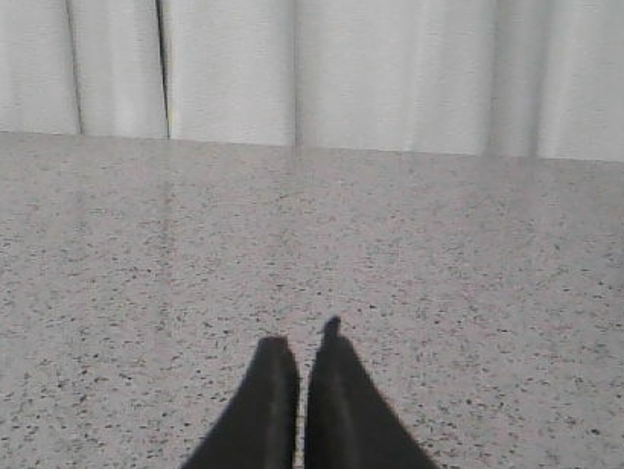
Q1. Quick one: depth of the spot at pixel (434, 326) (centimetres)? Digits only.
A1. 35.1

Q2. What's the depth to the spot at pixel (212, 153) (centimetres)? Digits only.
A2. 58.7

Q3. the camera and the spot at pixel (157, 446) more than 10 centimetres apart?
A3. Yep.

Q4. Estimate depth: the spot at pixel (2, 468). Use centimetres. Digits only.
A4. 25.7

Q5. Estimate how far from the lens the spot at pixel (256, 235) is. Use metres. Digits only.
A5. 0.442

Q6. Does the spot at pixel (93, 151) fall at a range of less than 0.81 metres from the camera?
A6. Yep.

